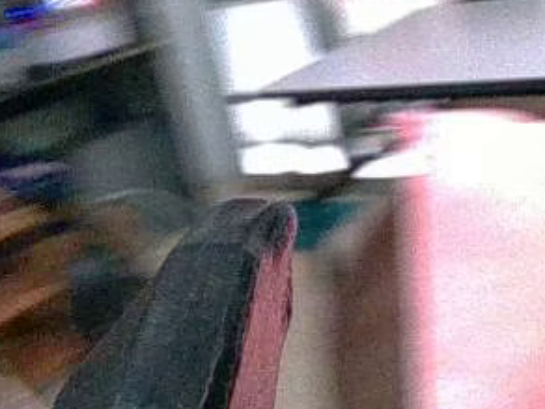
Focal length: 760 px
Say the depth of the point at [448, 96].
Answer: 1013mm.
Can you tell how far the point at [223, 394] is from the camera?
Answer: 62mm.
depth of the point at [413, 357]
Answer: 709mm.
I'm checking: the point at [473, 320] further than 1000mm from the camera? True or false?
Answer: False.
What's the spatial distance between the point at [484, 174] and the point at [273, 228]?
Answer: 586mm.
How far back from the lens is the point at [456, 402]?
Answer: 623mm.
Check which of the point at [273, 228] and the point at [484, 174] is farther from the camera.
Answer: The point at [484, 174].
